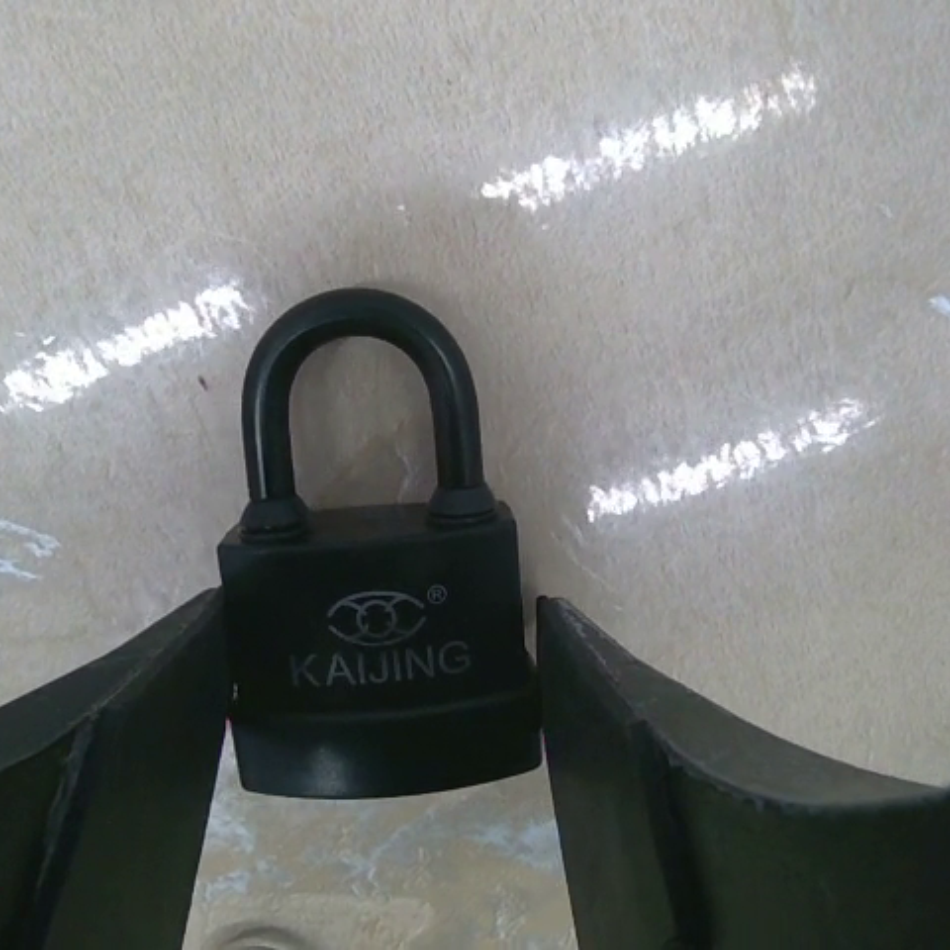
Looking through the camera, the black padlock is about 5.2 in away.
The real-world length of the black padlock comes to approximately 3.4 in.
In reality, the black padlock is 2.0 in wide.
